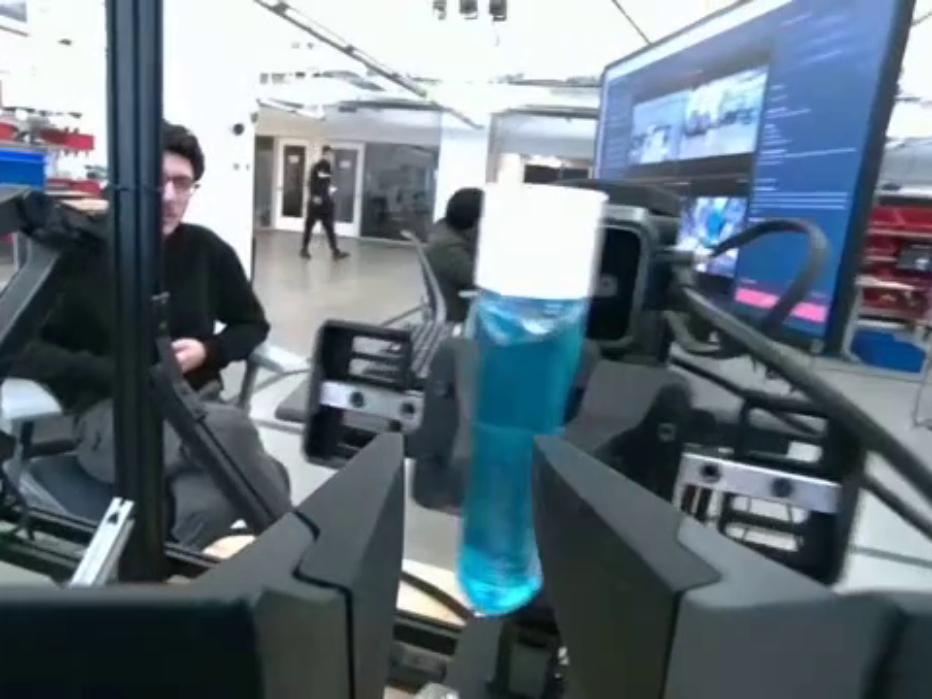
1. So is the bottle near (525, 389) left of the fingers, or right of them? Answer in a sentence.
The side of the gripper that the bottle near (525, 389) is on is the right.
